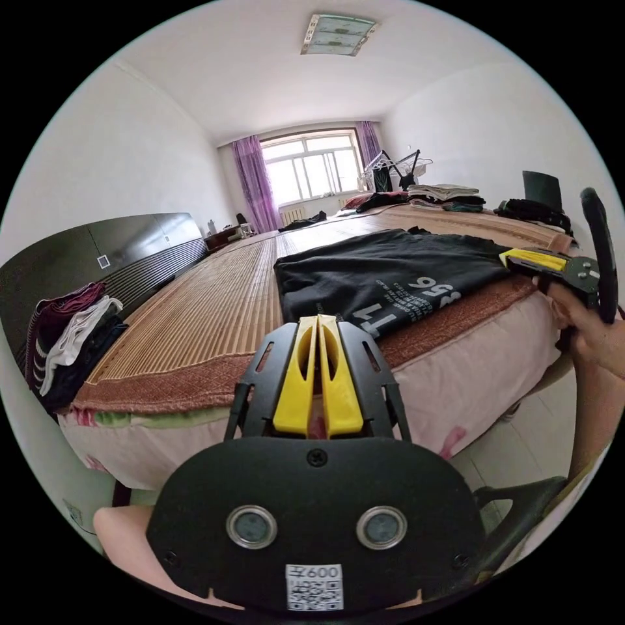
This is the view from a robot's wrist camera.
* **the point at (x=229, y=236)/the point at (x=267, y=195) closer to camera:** point at (x=229, y=236)
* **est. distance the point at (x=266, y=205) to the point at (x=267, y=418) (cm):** 401
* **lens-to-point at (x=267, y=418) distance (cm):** 6
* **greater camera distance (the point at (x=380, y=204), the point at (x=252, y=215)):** point at (x=252, y=215)
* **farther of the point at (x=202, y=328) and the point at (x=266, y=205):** point at (x=266, y=205)
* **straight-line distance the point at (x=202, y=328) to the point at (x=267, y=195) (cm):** 386
